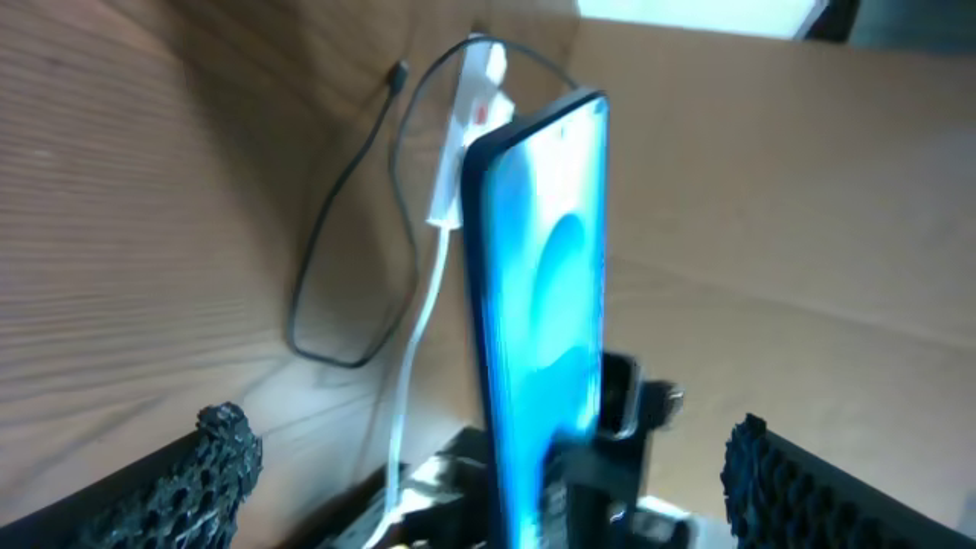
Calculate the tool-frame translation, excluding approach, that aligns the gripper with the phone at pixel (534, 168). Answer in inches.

Go 0.4 inches to the right and 1.7 inches up.

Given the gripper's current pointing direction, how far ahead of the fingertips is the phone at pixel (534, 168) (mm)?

The phone at pixel (534, 168): 43 millimeters.

